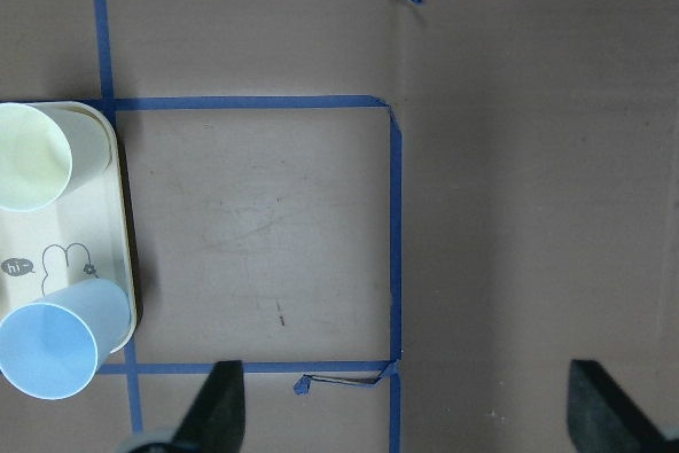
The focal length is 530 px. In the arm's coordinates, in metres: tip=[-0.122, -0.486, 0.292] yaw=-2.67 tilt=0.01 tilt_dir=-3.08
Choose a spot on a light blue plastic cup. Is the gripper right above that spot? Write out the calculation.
Light blue plastic cup: pixel (60, 337)
Going straight down, the gripper lands at: (382, 204)
Error right in the picture: about -0.276 m
Error up in the picture: about -0.105 m
Picture right, in the arm's axes = (cos(yaw), sin(yaw)) = (cos(-2.67), sin(-2.67)) = (-0.891, -0.454)
Picture up, in the arm's axes = (-sin(yaw), cos(yaw)) = (0.454, -0.891)
Move = error right * picture right + error up * picture up = -0.276 * (-0.891, -0.454) + (-0.105) * (0.454, -0.891) = (0.198, 0.219) m
New position = tip + move = (-0.122, -0.486) + (0.198, 0.219) = (0.076, -0.267) m
Distance to move = sqrt(0.198^2 + 0.219^2) = 0.295 m
Lined up (within 0.02 m)? 0.295 >= 0.02, so no
